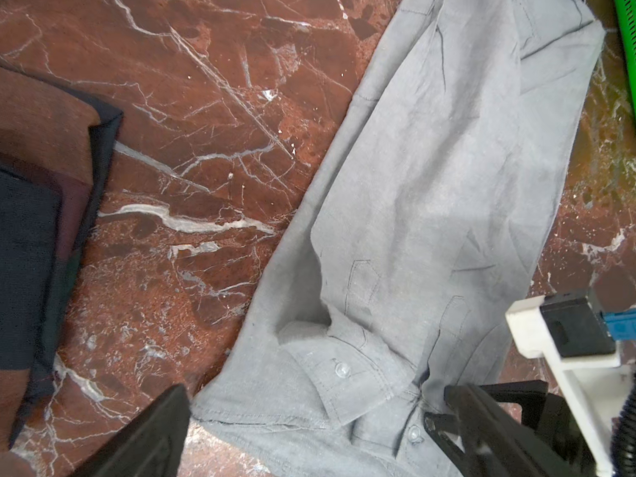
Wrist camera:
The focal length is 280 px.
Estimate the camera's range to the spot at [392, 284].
about 0.258 m
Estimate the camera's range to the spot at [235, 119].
about 0.247 m
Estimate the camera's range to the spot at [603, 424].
about 0.158 m
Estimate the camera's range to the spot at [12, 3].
about 0.214 m
